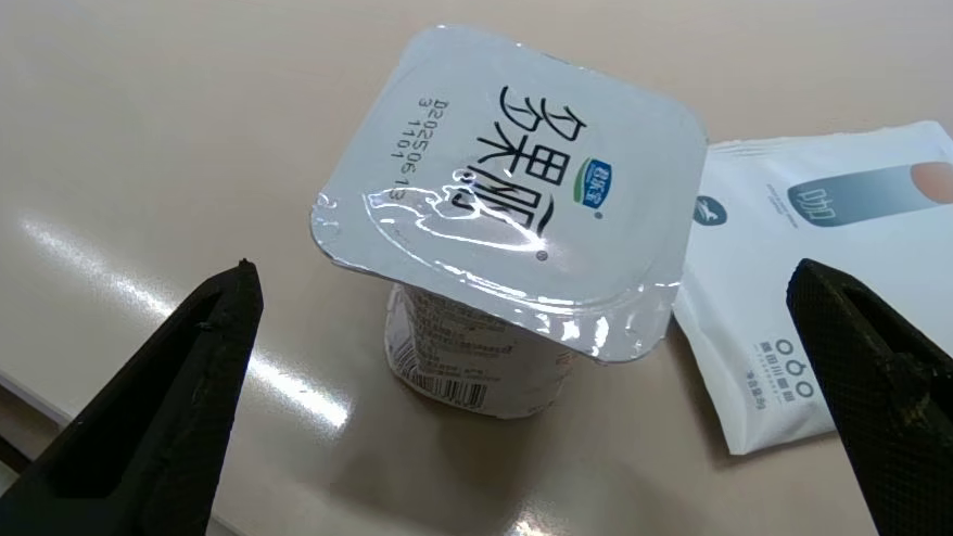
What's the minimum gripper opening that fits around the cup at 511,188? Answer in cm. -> Looks like 6.2cm.
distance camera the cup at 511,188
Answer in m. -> About 0.120m.
